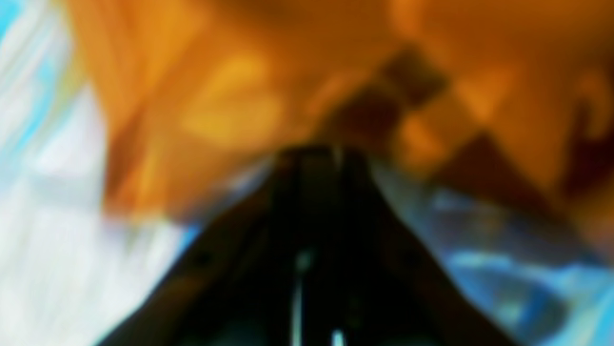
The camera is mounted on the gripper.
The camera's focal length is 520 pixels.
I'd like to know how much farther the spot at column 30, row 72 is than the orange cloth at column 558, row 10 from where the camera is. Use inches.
approx. 1.6 inches
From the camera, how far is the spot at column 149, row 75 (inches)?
approx. 5.5 inches
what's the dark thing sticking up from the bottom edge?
probably the robot's gripper
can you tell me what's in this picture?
a very blurry close-up of a black gripper in front of some crumpled-looking orange material, with white and blue areas around it.
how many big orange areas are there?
just one
